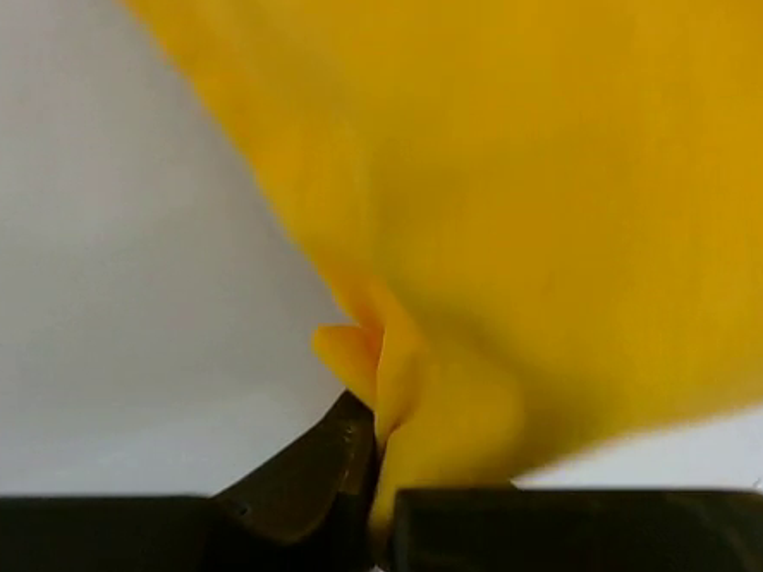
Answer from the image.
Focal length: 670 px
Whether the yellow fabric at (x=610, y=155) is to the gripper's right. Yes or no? Yes
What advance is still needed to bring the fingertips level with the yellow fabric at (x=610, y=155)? Roughly 1.2 in
